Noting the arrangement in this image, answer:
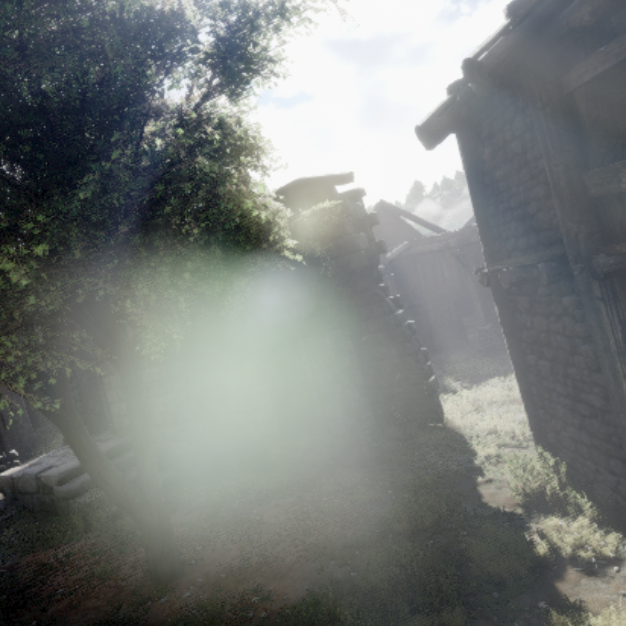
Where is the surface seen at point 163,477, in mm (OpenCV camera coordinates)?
(-3973, 4226, 13230)

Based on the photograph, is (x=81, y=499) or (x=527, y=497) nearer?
(x=527, y=497)

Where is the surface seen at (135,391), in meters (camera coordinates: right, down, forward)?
(-2.99, 1.26, 8.25)

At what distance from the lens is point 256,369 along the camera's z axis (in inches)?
518

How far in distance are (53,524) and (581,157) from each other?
523 inches

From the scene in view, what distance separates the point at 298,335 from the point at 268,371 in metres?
5.02

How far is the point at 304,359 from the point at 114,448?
624cm

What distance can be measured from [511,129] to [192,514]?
9.79 metres

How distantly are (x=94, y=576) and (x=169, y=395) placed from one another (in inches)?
195

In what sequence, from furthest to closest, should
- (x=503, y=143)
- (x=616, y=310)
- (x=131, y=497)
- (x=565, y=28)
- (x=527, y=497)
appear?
(x=527, y=497), (x=131, y=497), (x=503, y=143), (x=616, y=310), (x=565, y=28)

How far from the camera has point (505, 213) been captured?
8.12 m

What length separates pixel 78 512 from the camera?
1226 cm

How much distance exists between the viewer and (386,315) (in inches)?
562

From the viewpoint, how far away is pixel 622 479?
704 cm

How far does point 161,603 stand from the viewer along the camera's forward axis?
7.72 metres

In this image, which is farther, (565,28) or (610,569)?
(610,569)

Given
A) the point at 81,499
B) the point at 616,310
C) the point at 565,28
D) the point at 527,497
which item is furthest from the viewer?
the point at 81,499

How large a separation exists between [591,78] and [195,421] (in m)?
11.9

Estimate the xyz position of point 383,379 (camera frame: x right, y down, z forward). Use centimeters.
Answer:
(203, 183, 1475)

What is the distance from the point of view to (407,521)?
826 cm

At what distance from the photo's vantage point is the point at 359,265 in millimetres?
10788

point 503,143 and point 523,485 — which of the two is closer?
point 503,143

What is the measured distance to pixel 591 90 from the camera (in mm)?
5588
